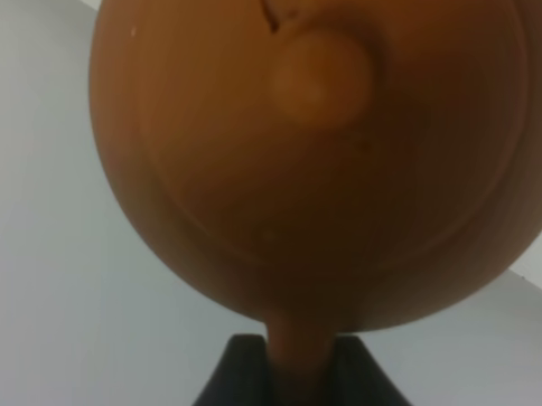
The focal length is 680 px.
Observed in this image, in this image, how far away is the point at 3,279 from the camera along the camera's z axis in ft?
1.334

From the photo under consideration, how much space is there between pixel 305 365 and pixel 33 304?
334 millimetres

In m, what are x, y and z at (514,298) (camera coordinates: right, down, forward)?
(0.149, 0.058, 0.416)

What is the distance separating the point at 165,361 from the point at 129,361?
21 mm

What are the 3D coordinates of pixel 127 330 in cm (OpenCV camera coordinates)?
(-8.5, 7.6, 40.9)

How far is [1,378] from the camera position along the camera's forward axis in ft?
1.284

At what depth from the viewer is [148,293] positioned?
0.417 m

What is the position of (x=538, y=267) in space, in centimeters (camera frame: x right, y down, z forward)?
(15.2, 3.7, 38.8)

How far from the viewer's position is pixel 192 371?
0.409m

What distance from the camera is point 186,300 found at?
421mm

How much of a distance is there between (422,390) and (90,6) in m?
0.332

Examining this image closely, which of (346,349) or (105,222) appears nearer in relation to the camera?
(346,349)

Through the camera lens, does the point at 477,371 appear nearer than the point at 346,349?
No

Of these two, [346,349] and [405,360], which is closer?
[346,349]

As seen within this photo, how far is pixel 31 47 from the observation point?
45.6 cm

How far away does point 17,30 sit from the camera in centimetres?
45.9

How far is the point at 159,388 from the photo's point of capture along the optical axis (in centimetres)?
40.2

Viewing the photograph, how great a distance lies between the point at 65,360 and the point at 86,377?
0.016 metres

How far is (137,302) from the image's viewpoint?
1.360 ft

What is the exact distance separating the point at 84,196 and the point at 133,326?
8.7cm

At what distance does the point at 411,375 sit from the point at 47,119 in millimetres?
280
